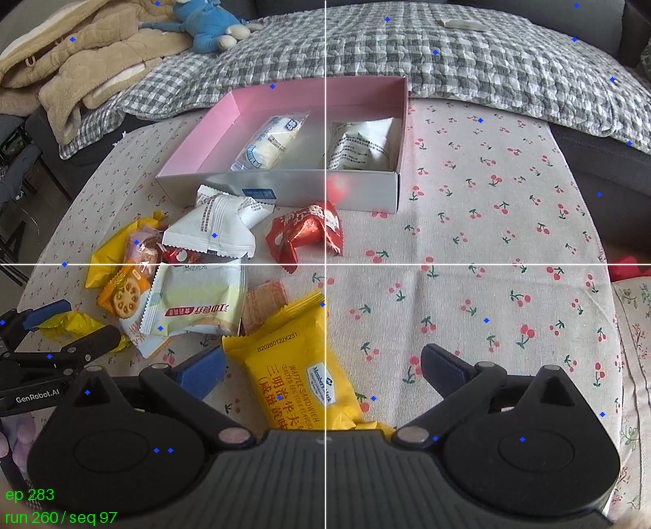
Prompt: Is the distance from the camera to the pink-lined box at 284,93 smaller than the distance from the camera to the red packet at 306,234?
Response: no

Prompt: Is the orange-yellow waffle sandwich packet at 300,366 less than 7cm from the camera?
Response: no

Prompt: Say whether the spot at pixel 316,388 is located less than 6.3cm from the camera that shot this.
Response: no

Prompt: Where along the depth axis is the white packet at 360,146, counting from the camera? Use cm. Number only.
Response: 24.1

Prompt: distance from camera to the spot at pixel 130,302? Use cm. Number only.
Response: 20.7

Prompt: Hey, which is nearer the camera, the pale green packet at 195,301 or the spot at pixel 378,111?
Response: pale green packet at 195,301

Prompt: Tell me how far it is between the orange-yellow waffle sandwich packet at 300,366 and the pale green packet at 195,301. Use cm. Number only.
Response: 10.1

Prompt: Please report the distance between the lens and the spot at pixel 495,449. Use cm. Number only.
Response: 4.7

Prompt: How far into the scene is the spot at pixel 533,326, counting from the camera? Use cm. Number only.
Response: 17.8

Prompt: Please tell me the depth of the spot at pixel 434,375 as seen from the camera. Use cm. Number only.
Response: 10.8

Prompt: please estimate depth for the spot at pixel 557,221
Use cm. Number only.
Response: 21.7

